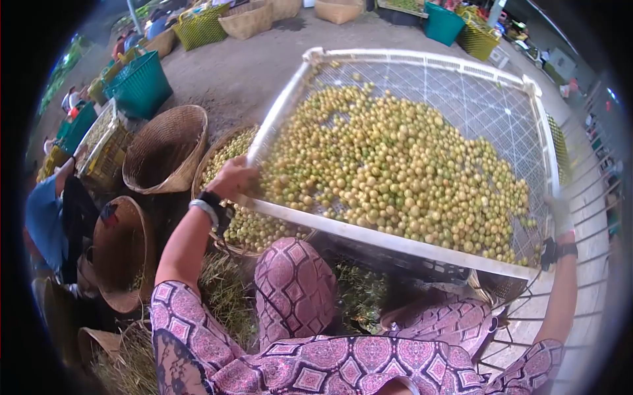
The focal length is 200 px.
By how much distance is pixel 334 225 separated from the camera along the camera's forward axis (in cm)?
37.1

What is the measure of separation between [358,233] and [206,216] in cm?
28.1

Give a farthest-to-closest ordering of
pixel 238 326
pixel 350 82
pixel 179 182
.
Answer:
pixel 179 182 → pixel 238 326 → pixel 350 82

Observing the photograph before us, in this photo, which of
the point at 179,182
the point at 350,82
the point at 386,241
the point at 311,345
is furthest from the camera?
the point at 179,182

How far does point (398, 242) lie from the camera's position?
1.115 feet

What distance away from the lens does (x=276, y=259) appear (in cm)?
32.9

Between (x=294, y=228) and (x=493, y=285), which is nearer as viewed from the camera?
(x=294, y=228)

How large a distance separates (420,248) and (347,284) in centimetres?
46.6

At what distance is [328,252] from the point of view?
0.790 metres

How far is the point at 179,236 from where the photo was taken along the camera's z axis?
261 mm

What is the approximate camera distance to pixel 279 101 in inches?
20.53

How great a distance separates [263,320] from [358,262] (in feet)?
1.584

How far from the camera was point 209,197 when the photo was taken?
0.344 meters

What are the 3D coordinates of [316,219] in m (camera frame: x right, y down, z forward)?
(-0.025, 0.022, 0.377)

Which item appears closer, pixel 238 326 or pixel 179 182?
pixel 238 326

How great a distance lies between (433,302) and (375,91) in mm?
680

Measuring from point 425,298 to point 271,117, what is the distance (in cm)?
77.0

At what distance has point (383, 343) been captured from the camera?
0.210m

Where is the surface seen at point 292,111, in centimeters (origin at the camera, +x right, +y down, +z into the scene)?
(-10.6, -27.0, 51.6)

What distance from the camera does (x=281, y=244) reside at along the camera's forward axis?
347mm

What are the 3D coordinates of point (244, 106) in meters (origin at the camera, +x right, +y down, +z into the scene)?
(-0.502, -0.595, 1.006)

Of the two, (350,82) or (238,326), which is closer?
(350,82)

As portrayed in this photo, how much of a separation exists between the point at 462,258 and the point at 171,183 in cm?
97.3
